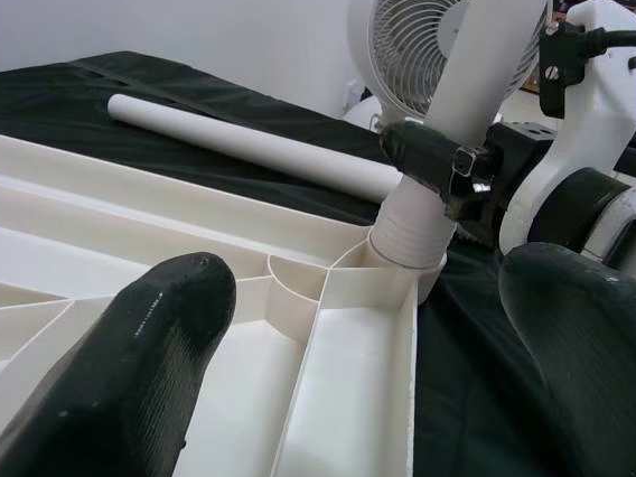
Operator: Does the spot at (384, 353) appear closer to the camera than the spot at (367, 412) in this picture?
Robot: No.
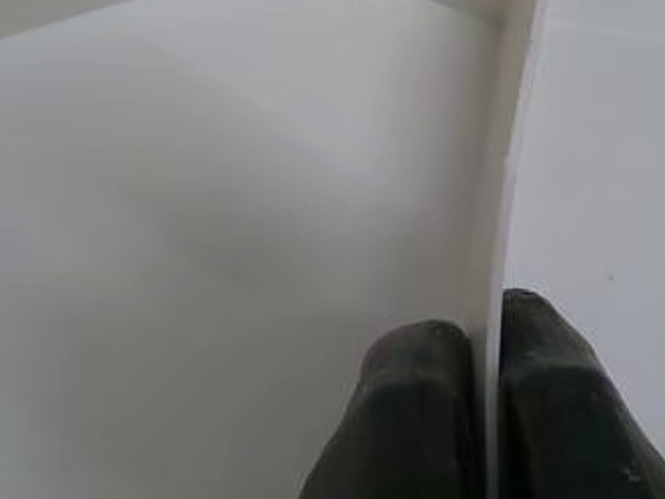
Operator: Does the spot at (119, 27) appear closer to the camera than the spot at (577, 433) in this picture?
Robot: No.
